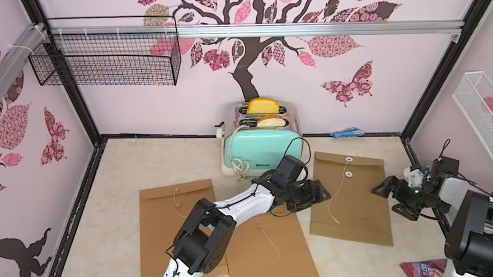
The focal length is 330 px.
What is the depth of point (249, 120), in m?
1.04
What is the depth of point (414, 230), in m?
0.98
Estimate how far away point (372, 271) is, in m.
0.91
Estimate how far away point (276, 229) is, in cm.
98.2
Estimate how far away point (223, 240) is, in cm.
64.0
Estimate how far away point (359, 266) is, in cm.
91.7
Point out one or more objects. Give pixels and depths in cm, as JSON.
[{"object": "yellow bread slice", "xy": [256, 106], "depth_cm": 104.4}]
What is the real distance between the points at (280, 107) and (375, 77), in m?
0.34
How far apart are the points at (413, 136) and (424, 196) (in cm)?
48.5
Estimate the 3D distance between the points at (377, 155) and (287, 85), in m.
0.41
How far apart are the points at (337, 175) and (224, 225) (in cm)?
61.4
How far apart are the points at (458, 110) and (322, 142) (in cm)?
43.5
